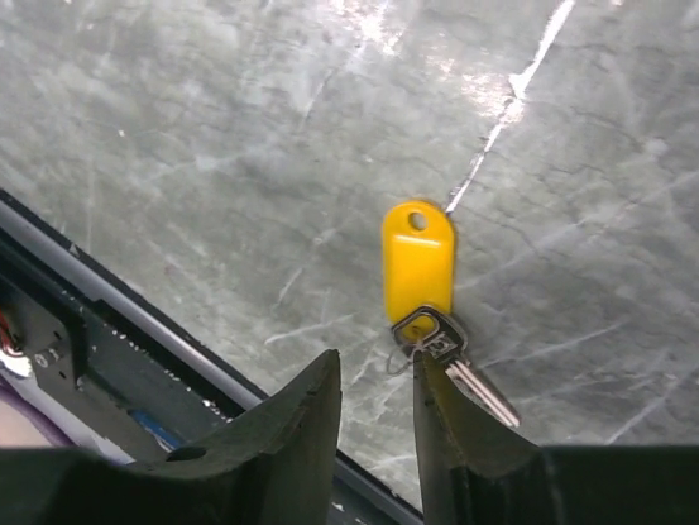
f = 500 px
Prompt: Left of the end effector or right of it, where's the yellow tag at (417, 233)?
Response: right

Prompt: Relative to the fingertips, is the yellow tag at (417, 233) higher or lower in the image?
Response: higher

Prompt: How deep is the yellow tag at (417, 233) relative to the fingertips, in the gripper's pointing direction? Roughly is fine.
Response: approximately 0.03 m

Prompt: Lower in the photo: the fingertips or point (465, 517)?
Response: point (465, 517)

